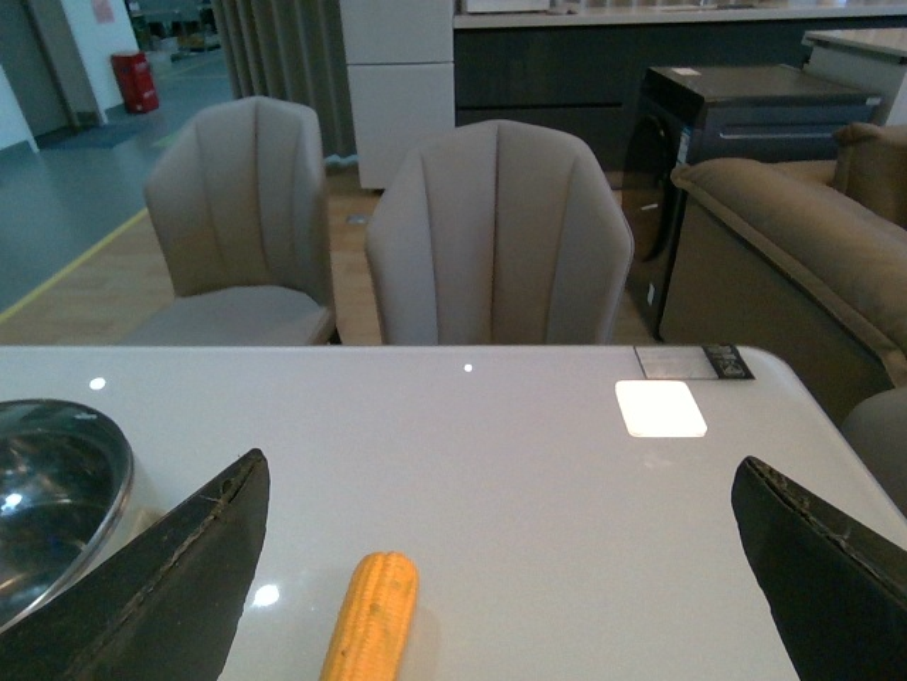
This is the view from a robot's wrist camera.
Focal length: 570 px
How far forward of the tool tip is the corn at (372, 615), along the tool axis? Reply in plain English. Answer: Measured along the approach axis, the fingertips are short of the corn at (372, 615) by 6.4 in.
How far above or below the gripper's pointing line does the corn at (372, 615) sit in the in-hand camera? Reply in plain English. Answer: In gripper coordinates, the vertical delta from the gripper's pointing axis to the corn at (372, 615) is 10.9 in down.
Exercise: find the lateral displacement from the fingertips to the corn at (372, 615). Reply in plain English. Answer: The left-right offset of the corn at (372, 615) with respect to the end effector is 2.5 in to the left.
